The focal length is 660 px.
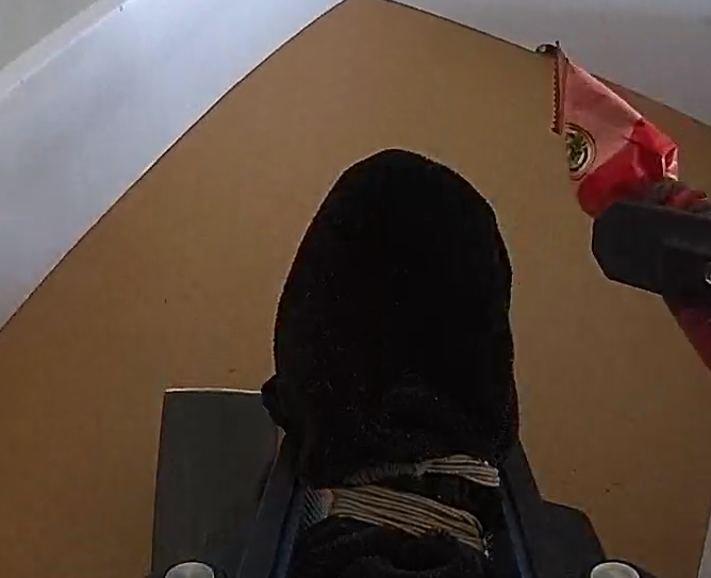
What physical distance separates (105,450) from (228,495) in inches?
3.63

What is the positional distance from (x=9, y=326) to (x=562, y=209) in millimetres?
259

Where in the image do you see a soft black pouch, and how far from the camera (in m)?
[398, 317], 0.106 m

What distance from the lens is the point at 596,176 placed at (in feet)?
0.492

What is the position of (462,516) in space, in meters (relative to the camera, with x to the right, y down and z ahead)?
(0.016, 0.034, 0.093)

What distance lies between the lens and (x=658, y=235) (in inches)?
4.55

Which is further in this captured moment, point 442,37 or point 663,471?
point 442,37

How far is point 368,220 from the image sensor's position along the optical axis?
11.0 cm

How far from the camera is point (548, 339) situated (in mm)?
262

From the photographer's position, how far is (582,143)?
0.501 feet

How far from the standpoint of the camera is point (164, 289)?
0.262m

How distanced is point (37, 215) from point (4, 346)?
2.13 inches

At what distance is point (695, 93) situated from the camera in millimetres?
359

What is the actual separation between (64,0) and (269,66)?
59.74 inches

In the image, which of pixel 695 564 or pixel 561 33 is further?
pixel 561 33

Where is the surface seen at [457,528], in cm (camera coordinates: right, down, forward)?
(1.5, 3.5, 9.2)

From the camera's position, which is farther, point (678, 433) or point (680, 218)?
point (678, 433)

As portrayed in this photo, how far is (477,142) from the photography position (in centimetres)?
33.5
